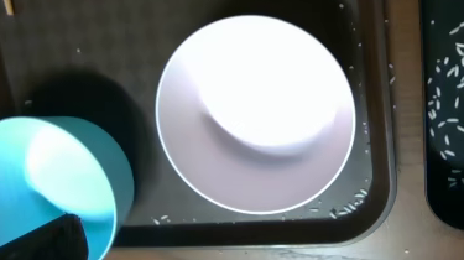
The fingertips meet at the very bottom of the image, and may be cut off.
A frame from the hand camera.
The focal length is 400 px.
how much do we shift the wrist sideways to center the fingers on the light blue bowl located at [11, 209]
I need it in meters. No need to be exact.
My estimate is 0.21m left.
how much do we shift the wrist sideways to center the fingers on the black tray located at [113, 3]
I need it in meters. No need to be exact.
My estimate is 0.12m left.
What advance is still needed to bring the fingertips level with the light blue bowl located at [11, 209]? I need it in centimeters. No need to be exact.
17cm along the approach axis.
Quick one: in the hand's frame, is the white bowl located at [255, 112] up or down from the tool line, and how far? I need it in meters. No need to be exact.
Move 0.05m down.
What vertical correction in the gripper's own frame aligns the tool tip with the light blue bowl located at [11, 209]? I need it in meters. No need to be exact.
You'd move 0.13m down.
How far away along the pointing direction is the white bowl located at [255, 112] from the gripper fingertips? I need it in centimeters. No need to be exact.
Estimated 18cm.
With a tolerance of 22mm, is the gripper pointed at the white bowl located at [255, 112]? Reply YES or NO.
NO
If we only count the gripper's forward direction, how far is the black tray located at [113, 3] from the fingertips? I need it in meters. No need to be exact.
0.22m forward.
